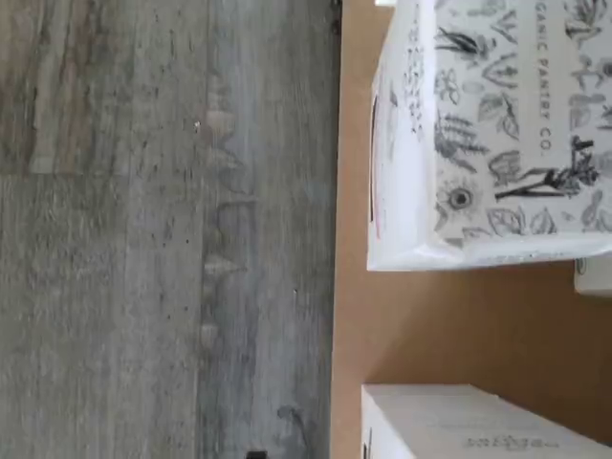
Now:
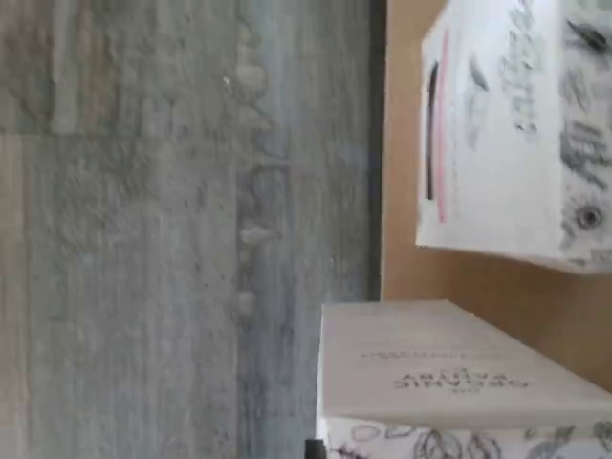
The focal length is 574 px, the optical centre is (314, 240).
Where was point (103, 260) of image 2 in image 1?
[71, 291]
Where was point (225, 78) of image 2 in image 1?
[195, 123]
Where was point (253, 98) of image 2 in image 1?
[222, 140]
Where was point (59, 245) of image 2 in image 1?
[29, 276]
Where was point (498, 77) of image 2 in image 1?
[402, 91]
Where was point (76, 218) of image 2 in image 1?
[47, 250]
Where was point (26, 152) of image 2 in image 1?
[4, 188]
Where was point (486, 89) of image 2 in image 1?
[396, 105]
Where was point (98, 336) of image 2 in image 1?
[61, 366]
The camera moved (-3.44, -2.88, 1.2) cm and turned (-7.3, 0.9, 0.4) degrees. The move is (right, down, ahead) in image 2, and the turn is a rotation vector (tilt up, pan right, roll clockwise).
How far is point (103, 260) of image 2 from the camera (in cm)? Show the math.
In image 1: (71, 291)
Lens distortion: small
Without the rotation = (71, 291) rotated by (7.3, -0.9, -0.4) degrees = (61, 220)
Disparity in x = 61 - 103 = -42 px
Pixels from centre = 61 - 314 = -253 px
Depth = (focal length * move right - pixels from centre * move ahead) / disparity = (574 * (-3.44) - (-253) * 1.2) / (-42) = (-1974.56 - (-303.6)) / (-42) = -1670.96 / (-42) = 39.8 cm
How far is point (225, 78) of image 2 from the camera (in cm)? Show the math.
In image 1: (195, 123)
Lens distortion: small
Without the rotation = (195, 123) rotated by (7.3, -0.9, -0.4) degrees = (180, 45)
Disparity in x = 180 - 225 = -45 px
Pixels from centre = 180 - 314 = -134 px
Depth = (focal length * move right - pixels from centre * move ahead) / disparity = (574 * (-3.44) - (-134) * 1.2) / (-45) = (-1974.56 - (-160.8)) / (-45) = -1813.76 / (-45) = 40.3 cm
